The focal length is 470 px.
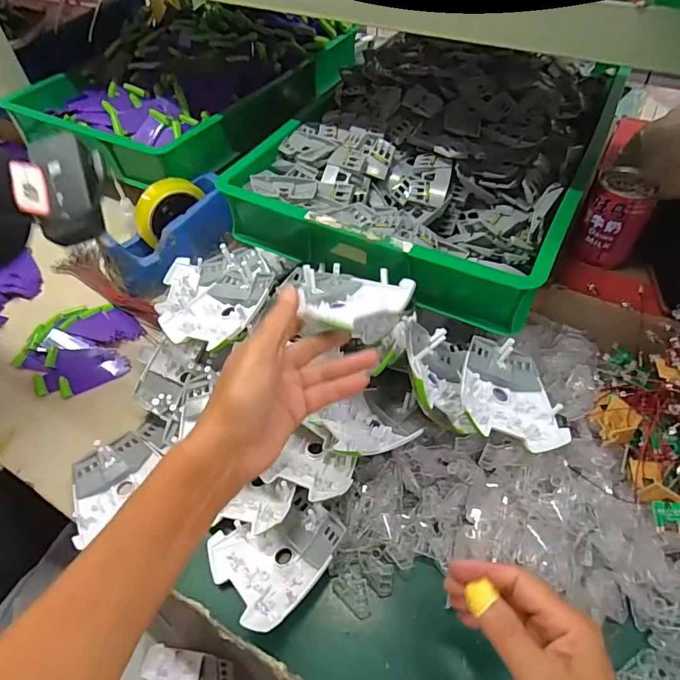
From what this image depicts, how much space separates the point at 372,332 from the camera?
444 millimetres

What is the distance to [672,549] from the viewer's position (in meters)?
0.39

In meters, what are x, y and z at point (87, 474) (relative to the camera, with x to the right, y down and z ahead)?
(-0.261, 0.139, 0.483)

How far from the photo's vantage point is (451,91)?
24.10 inches

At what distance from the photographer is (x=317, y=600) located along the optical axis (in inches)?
16.06

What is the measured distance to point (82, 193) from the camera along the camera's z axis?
417mm

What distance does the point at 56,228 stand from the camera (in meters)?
0.41

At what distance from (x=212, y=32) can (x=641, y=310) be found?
32.01 inches

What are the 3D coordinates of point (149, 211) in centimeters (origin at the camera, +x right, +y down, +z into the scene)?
(-24.8, -16.7, 60.7)

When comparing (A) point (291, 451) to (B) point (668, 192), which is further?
(B) point (668, 192)

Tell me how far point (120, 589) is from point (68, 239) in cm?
30.6

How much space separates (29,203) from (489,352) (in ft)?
1.45

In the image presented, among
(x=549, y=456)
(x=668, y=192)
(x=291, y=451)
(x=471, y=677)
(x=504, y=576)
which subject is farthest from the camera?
(x=668, y=192)

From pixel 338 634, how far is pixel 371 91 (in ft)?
2.02

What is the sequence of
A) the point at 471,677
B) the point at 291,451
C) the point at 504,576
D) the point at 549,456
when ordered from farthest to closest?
the point at 291,451
the point at 549,456
the point at 471,677
the point at 504,576

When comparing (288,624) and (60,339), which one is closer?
(288,624)

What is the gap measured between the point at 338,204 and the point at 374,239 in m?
0.09

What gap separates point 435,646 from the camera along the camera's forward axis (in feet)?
1.25

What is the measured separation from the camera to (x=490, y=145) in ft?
1.91

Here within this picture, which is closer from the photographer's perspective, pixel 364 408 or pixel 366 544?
pixel 366 544

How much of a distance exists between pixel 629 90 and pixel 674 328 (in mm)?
837

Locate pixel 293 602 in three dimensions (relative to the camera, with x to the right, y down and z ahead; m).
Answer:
(-0.037, 0.212, 0.376)

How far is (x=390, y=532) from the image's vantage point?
16.44 inches
